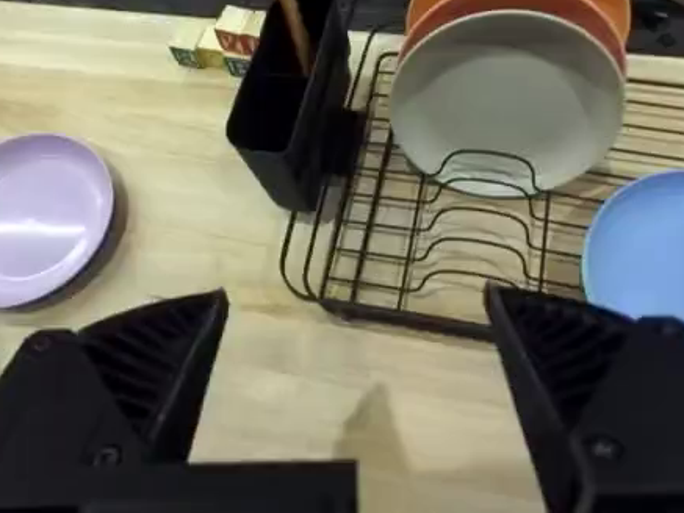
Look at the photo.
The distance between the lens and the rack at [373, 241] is 0.505 m.
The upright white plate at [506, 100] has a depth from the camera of 0.449 m.
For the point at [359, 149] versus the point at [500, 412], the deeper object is the point at [359, 149].
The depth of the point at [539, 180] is 0.484 m.
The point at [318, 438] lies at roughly 0.449 m from the camera.
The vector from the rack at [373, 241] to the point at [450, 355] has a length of 0.119 m.
